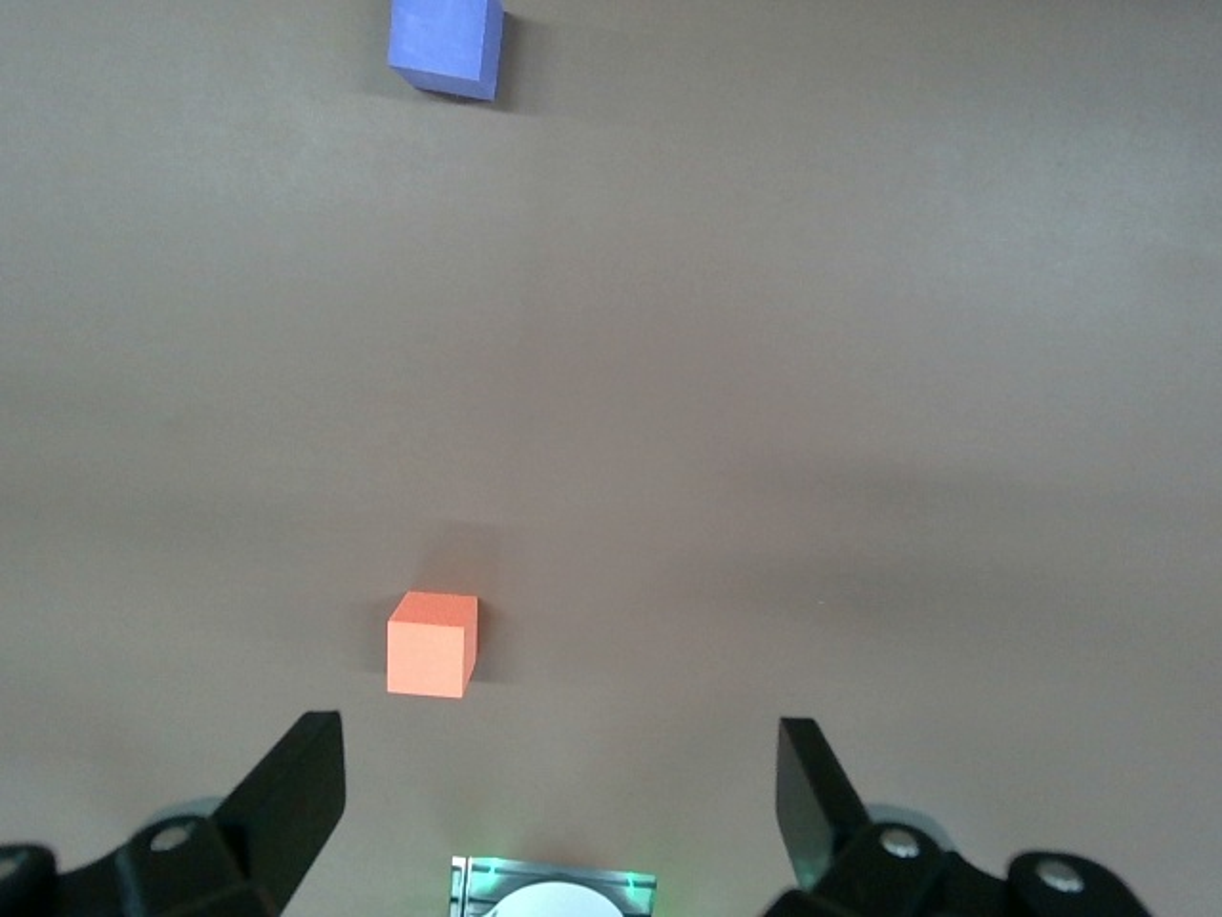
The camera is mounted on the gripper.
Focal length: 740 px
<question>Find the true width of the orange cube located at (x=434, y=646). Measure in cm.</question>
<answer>Probably around 7.5 centimetres.</answer>
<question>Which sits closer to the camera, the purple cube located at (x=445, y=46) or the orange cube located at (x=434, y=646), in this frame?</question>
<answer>It's the purple cube.</answer>
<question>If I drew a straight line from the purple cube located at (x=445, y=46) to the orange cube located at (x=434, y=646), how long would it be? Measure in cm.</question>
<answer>It comes to 42.4 centimetres.</answer>
